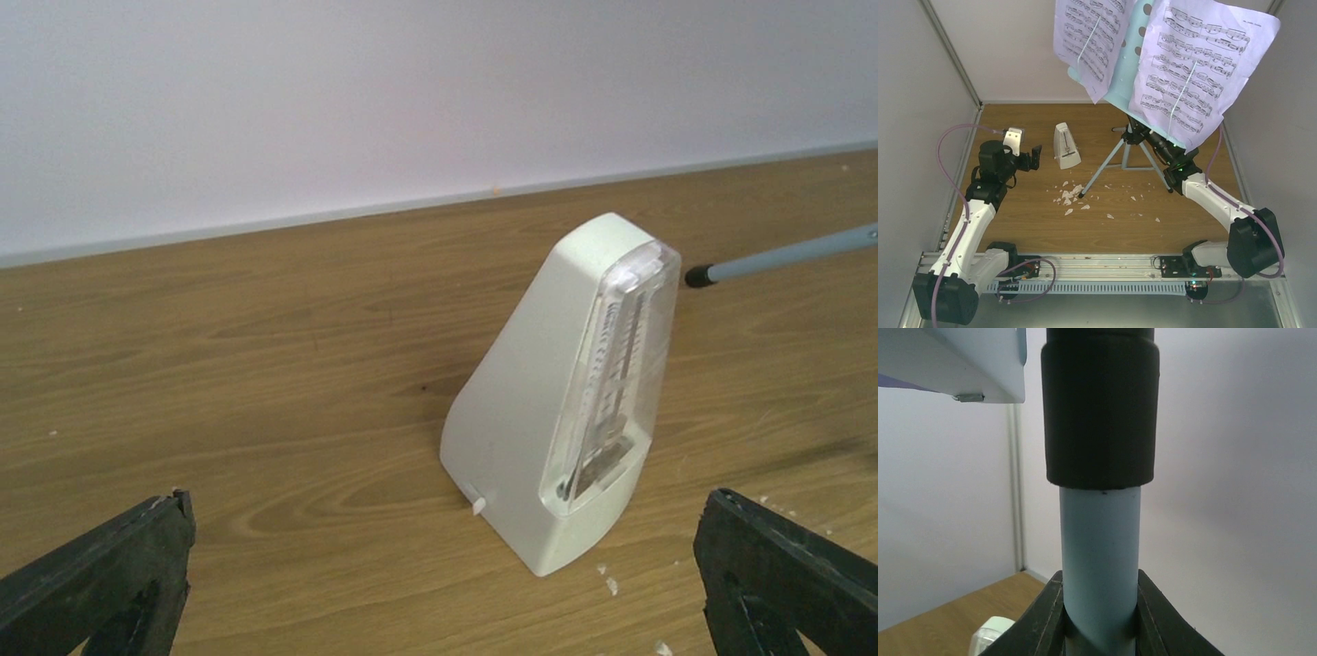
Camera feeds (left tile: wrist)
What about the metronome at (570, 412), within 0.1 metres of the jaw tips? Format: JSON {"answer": false}
